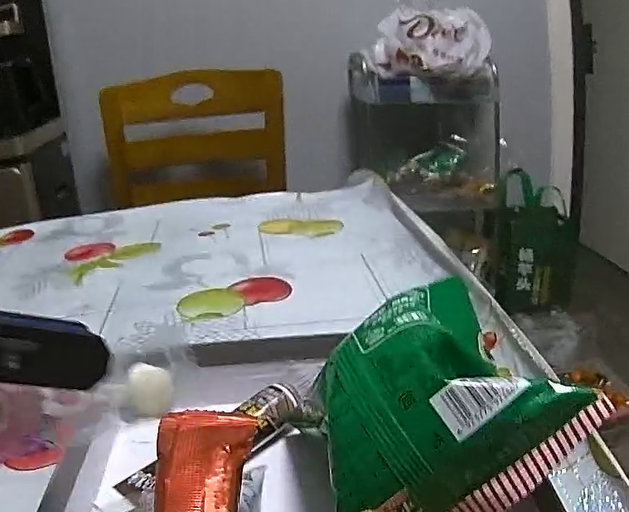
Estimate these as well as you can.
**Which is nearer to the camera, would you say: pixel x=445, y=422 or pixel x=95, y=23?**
Pixel x=445, y=422 sits closer.

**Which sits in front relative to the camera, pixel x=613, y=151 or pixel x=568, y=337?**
Going with pixel x=568, y=337.

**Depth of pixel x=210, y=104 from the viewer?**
The depth is 4.6 ft.

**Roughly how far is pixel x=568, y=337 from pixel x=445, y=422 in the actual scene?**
roughly 5.2 ft

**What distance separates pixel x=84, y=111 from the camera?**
4.9 ft.

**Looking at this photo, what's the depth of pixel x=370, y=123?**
Depth: 4.9 ft.

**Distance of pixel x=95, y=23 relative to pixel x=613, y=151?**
Straight line: 7.2 ft.

